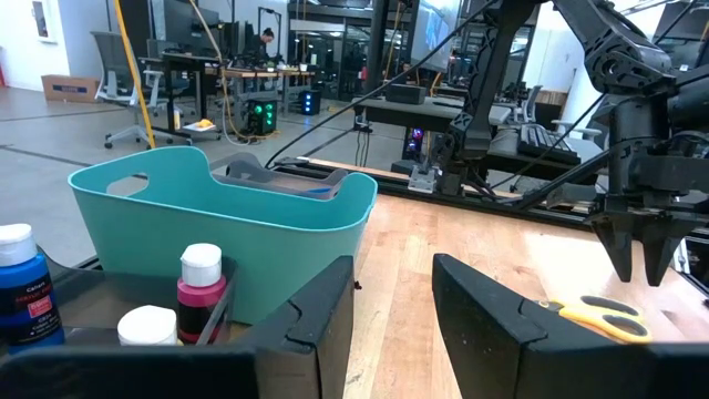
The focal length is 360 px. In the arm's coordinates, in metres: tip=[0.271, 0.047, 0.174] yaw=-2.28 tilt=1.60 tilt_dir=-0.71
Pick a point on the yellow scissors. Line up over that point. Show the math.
Yellow scissors: at (598, 316)
Going straight down, the gripper lands: below the image
Gap right in the image ≈ 0.287 m
Gap up in the image ≈ 0.251 m
Image right, in the arm's axes = (cos(yaw), sin(yaw)) = (cos(-2.28), sin(-2.28)) = (-0.651, -0.759)
Image up, in the arm's axes = (-sin(yaw), cos(yaw)) = (0.759, -0.651)
Move = gap right * image right + gap up * image up = 0.287 * (-0.651, -0.759) + 0.251 * (0.759, -0.651) = (0.004, -0.381) m
New position = tip + move = (0.271, 0.047) + (0.004, -0.381) = (0.275, -0.334) m
Distance to move = sqrt(0.004^2 + (-0.381)^2) = 0.381 m
Already lined up (within 0.02 m)? 0.381 >= 0.02, so no
